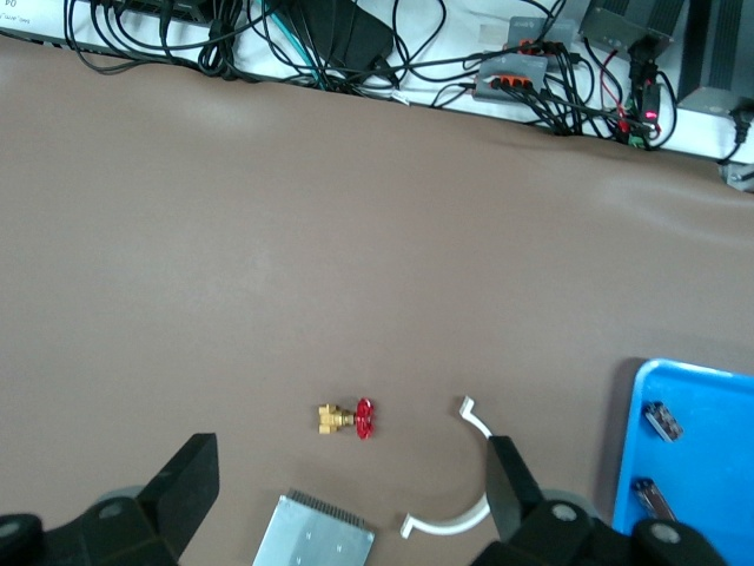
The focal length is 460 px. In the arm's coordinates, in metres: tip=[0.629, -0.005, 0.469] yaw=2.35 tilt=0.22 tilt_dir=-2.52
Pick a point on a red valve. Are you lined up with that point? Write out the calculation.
Red valve: at (365, 409)
Spot straight below the gripper: (363, 375)
Error right in the image ≈ 0.002 m
Error up in the image ≈ -0.041 m
Image right, in the arm's axes = (cos(yaw), sin(yaw)) = (cos(2.35), sin(2.35)) = (-0.703, 0.711)
Image up, in the arm's axes = (-sin(yaw), cos(yaw)) = (-0.711, -0.703)
Move = error right · image right + error up · image up = 0.002 · (-0.703, 0.711) + (-0.041) · (-0.711, -0.703) = (0.028, 0.030) m
Target = tip + move = (0.629, -0.005) + (0.028, 0.030) = (0.657, 0.025) m
Length of the move = √(0.028² + 0.030²) = 0.041 m
Lined up (within 0.02 m)? 0.041 ≥ 0.02, so no
